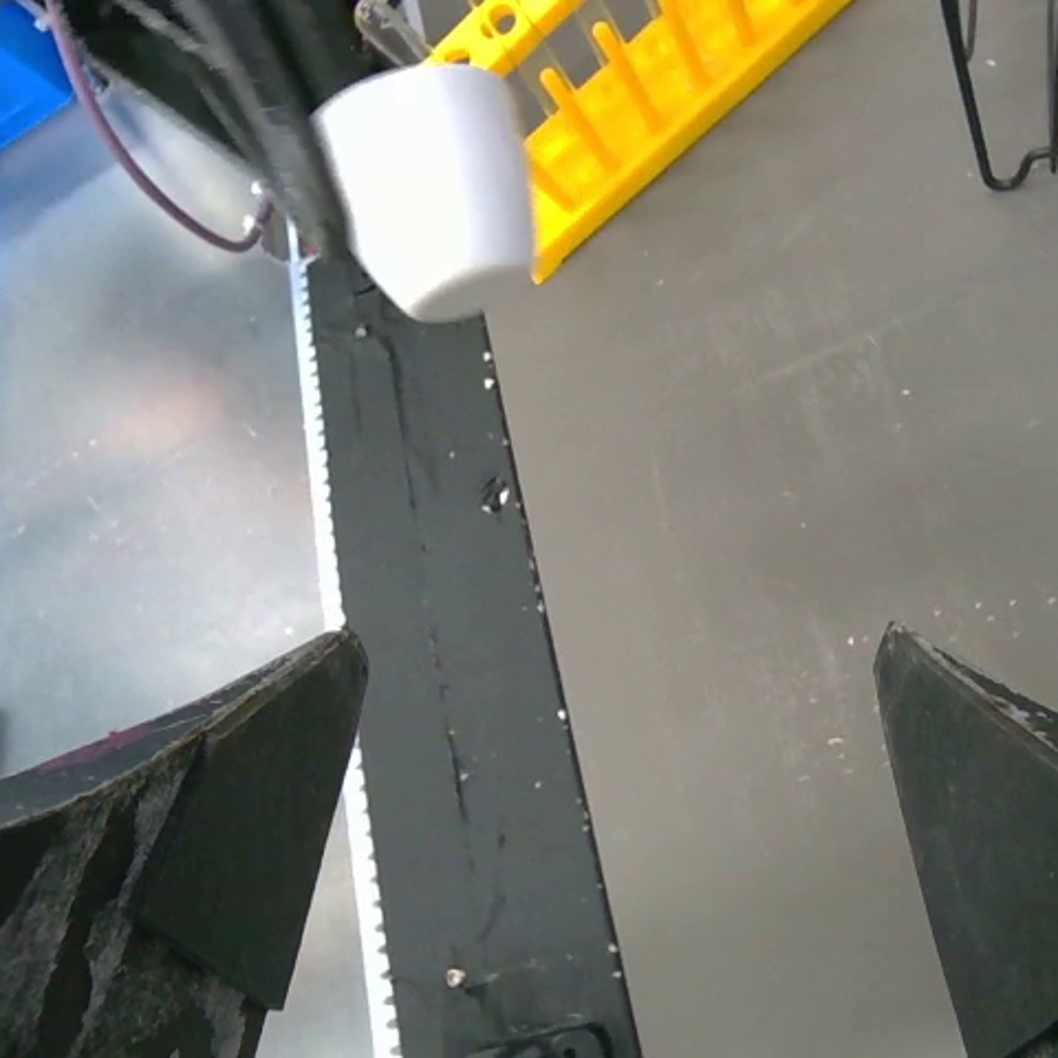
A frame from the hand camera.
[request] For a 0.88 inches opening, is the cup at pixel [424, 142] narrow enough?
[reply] No
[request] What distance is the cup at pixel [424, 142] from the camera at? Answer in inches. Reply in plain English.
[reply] The camera is separated from the cup at pixel [424, 142] by 6.2 inches.
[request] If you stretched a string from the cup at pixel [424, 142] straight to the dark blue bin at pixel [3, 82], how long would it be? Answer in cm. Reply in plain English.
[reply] The vector from the cup at pixel [424, 142] to the dark blue bin at pixel [3, 82] has a length of 79.4 centimetres.
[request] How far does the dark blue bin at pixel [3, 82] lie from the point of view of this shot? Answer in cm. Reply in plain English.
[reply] From where the picture was taken, the dark blue bin at pixel [3, 82] is about 70.7 centimetres away.
